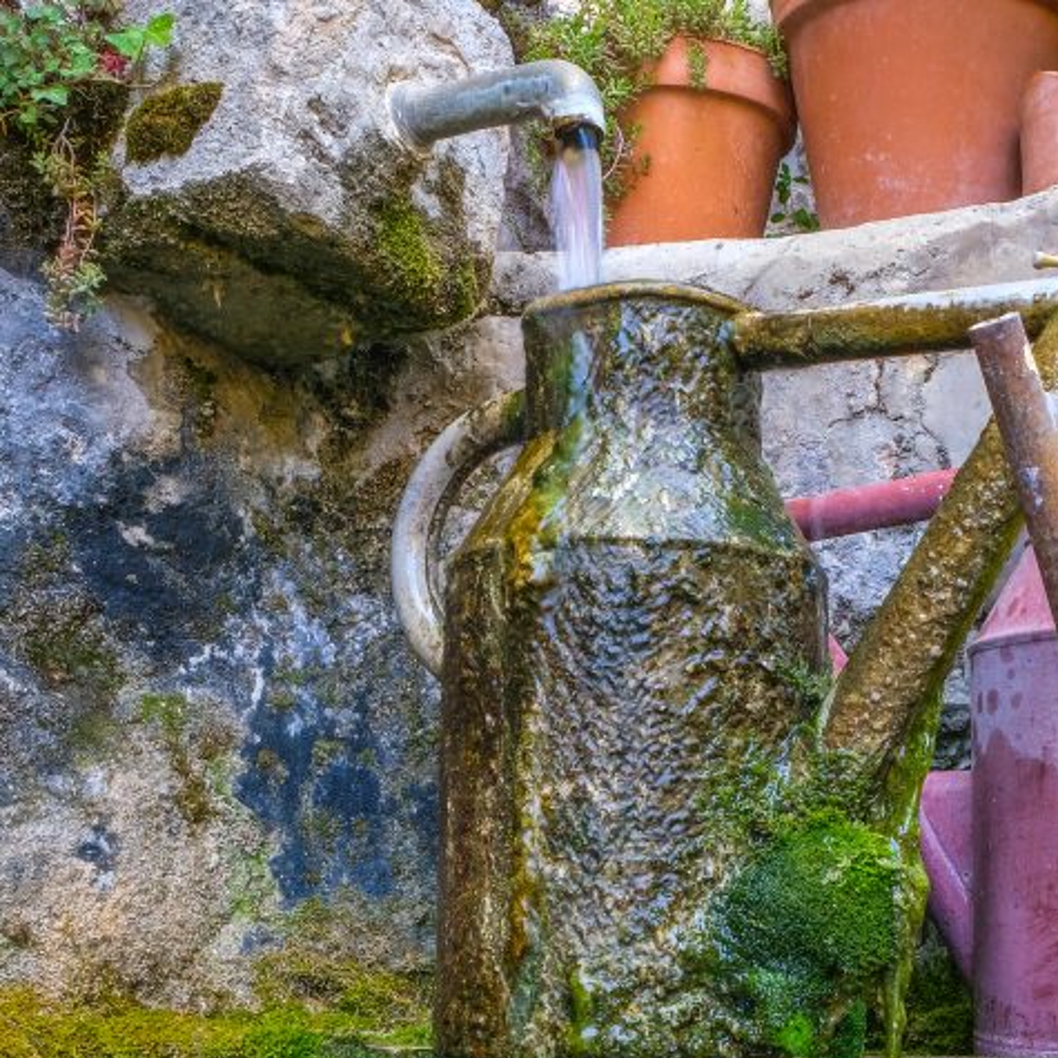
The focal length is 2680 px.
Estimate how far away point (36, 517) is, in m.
1.728
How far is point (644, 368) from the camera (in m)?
1.511
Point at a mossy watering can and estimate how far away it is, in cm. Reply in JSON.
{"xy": [660, 687], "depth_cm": 143.7}
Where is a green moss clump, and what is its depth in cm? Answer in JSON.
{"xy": [816, 934], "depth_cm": 140.5}
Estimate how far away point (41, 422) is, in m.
1.743
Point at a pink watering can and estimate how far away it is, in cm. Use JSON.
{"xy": [1039, 758], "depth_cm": 163.1}
